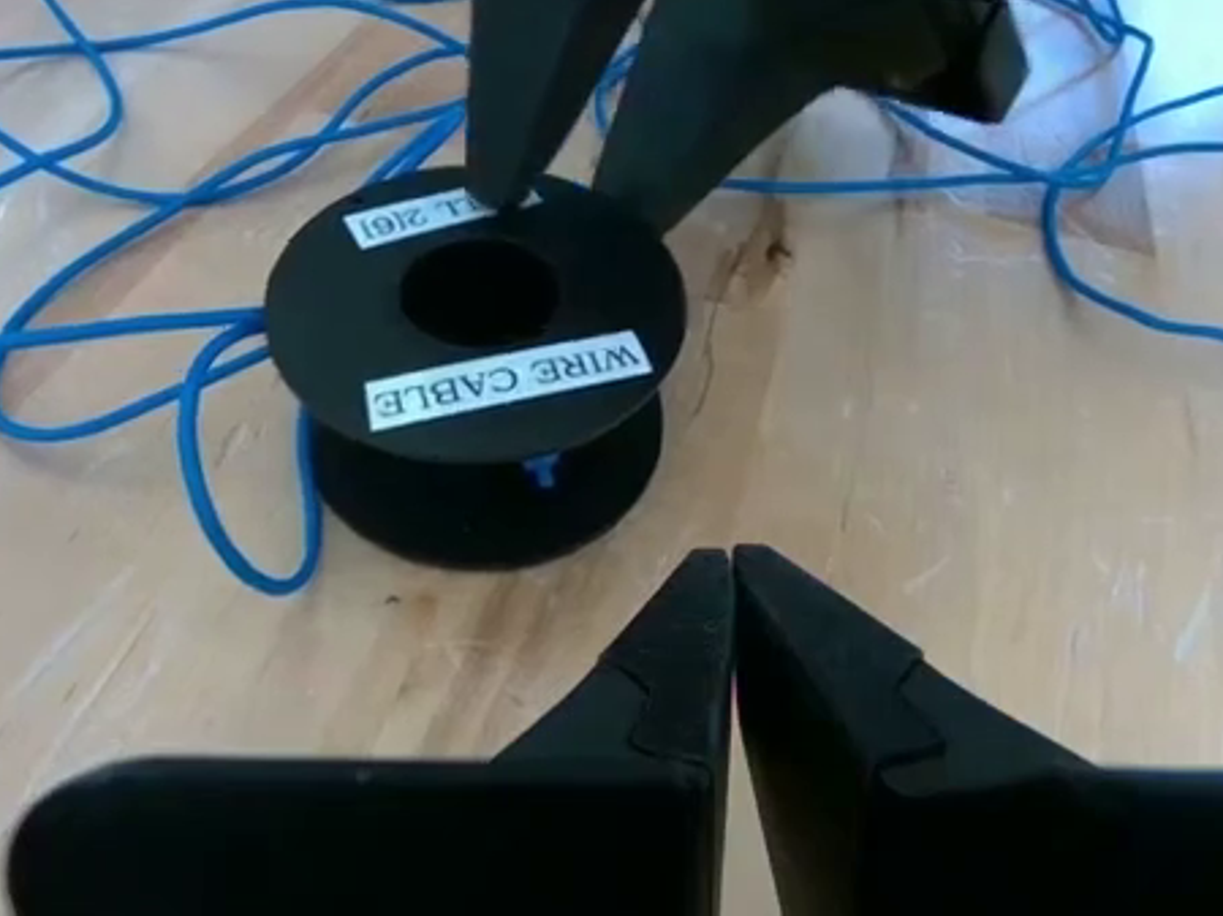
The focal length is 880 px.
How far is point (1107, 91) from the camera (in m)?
0.270
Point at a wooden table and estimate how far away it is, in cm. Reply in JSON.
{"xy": [1161, 564], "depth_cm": 16.5}
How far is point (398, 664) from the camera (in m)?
0.139
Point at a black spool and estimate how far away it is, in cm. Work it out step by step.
Position in the image: (476, 371)
Opposite edges: (278, 369), (669, 369)
Apparent span = 669 - 278 = 391 px
Physical span: about 5.9 cm
Depth = focal length * physical span / apparent span = 880 * 5.9 / 391 = 13.3 cm
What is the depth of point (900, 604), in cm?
15.4
